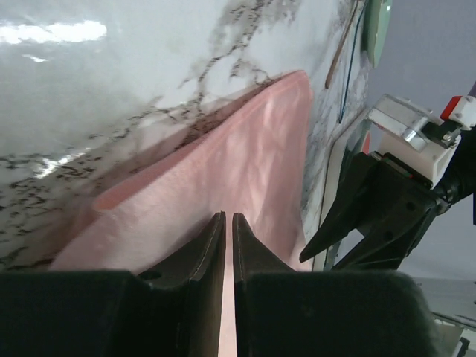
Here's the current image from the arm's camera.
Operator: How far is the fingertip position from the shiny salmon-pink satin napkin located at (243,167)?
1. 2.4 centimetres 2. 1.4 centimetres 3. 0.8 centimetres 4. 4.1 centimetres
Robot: 4
